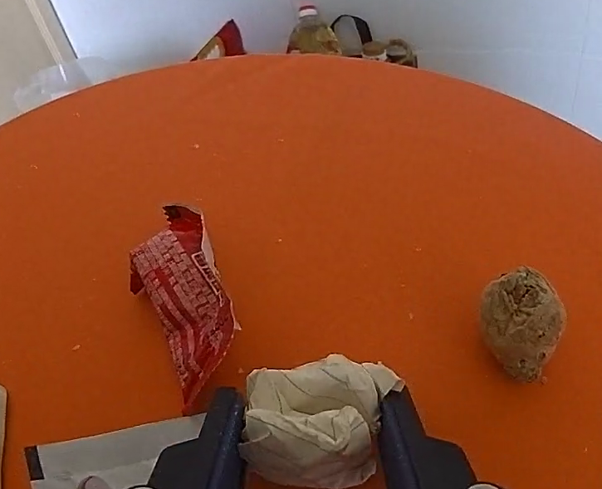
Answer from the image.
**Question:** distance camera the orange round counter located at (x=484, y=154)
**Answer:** 6.9 inches.

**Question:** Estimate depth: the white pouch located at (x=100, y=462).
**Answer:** 4.7 inches.

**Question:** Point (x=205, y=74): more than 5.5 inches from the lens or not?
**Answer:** Yes.

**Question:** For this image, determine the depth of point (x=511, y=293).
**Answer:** 4.8 inches.

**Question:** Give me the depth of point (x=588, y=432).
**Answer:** 4.2 inches.

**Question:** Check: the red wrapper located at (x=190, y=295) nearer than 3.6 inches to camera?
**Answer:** No.

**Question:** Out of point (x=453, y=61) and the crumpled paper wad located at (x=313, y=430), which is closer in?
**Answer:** The crumpled paper wad located at (x=313, y=430).

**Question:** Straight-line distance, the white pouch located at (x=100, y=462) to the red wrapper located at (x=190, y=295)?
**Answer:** 2.1 inches.

